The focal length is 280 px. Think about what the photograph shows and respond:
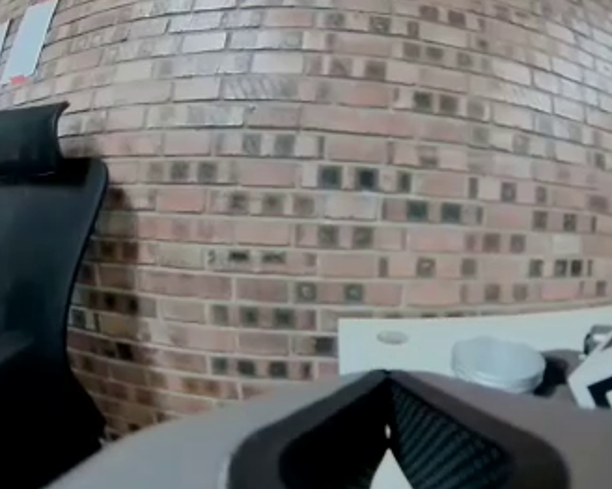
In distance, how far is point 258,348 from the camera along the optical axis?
1.886 ft

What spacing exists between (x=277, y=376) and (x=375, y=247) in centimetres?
34.1

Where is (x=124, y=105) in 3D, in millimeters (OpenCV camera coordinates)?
(-424, -303, 564)

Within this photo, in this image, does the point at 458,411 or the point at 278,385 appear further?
the point at 278,385

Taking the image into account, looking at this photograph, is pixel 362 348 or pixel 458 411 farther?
pixel 362 348

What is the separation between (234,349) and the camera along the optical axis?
1.904ft

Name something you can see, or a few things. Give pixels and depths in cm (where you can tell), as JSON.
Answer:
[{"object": "black high-backed office chair", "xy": [17, 247]}, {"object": "red-brown brick wall", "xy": [381, 94], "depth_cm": 50.7}]

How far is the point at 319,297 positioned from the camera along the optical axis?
55.6 cm

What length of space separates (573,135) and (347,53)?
0.579m

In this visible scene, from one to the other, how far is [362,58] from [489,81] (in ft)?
0.950

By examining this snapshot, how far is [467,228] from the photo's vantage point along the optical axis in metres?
0.513

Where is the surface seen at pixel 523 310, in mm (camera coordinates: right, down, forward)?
(488, 162, 512)

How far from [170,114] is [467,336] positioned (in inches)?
28.81

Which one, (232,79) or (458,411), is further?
(232,79)

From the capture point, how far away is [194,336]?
588 mm

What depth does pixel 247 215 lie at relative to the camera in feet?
1.829

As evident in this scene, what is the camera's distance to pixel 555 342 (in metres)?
0.366

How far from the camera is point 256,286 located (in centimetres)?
56.7
